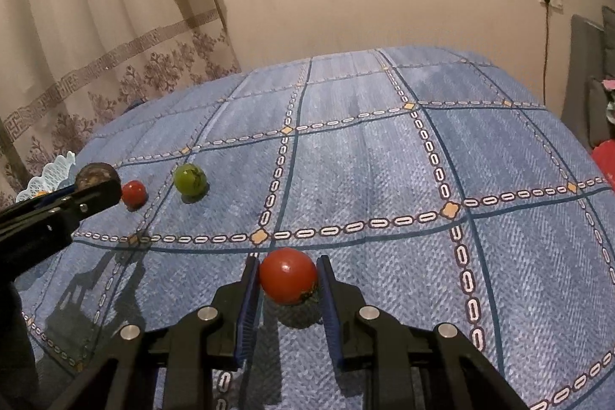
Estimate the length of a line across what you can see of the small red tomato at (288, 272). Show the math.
True size ≈ 2.6 cm
Edge pixels: (288, 247), (288, 304)
Size in the image = 304 - 247 = 57 px
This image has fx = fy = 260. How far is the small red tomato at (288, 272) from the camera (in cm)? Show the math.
Depth = focal length * true size / size in the image = 260 * 2.6 / 57 = 11.9 cm
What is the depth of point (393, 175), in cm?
17.6
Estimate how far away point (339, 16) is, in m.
0.84
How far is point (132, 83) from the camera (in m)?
0.59
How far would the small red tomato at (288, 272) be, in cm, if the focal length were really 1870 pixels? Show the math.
Depth = focal length * true size / size in the image = 1870 * 2.6 / 57 = 85.3 cm
